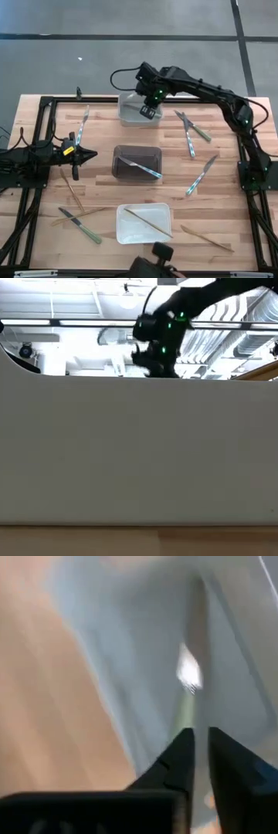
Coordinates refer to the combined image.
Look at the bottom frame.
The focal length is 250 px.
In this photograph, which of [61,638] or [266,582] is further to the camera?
[61,638]

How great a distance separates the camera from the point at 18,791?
250mm

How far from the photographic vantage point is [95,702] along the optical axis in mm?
248

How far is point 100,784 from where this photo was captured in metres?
0.246

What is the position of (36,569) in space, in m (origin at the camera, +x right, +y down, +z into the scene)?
(-0.096, -0.120, 0.255)

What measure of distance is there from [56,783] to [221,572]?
24.6 centimetres

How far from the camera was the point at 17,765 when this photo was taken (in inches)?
9.90

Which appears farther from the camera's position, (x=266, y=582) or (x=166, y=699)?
(x=166, y=699)

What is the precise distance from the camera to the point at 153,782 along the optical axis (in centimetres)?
6.1

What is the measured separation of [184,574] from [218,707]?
135 millimetres

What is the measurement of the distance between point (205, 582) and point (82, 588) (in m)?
0.120

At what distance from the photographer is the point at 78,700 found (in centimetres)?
25.0

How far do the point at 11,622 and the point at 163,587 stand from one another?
148 mm

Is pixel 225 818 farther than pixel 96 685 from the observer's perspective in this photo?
No

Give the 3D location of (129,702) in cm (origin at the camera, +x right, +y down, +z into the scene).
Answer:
(-0.8, 0.8, 24.5)

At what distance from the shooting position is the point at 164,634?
0.244 meters

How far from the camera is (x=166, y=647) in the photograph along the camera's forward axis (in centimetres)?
24.4
